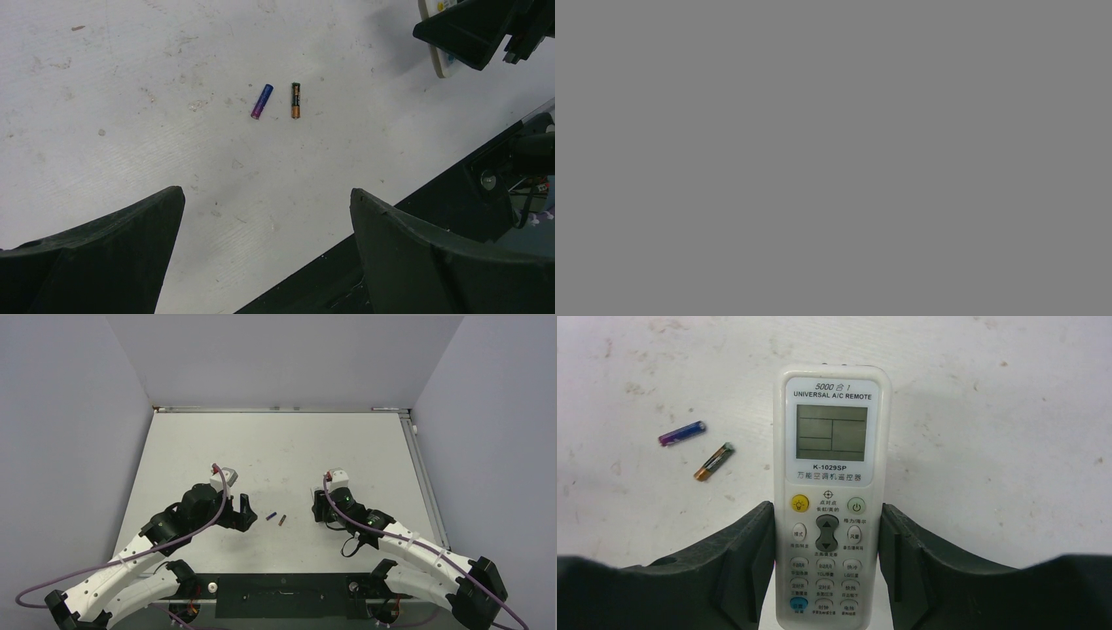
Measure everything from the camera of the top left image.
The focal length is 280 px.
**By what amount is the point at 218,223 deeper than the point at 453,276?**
Roughly 254 millimetres.

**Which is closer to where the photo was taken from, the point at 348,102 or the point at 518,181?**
The point at 348,102.

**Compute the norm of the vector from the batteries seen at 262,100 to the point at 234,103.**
Roughly 32 millimetres.

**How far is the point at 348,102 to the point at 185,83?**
Roughly 205 millimetres.

